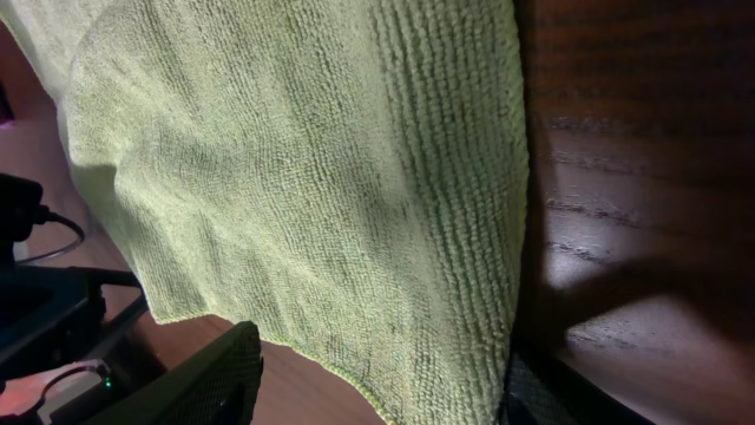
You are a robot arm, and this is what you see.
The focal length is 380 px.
Q: tcp to the cloth located at (291,131) along the approach axis, how far
A: 3.9cm
Q: The cloth located at (291,131) is the target. How far do I shift sideways and vertically to align?
A: 2.4cm to the left, 4.6cm up
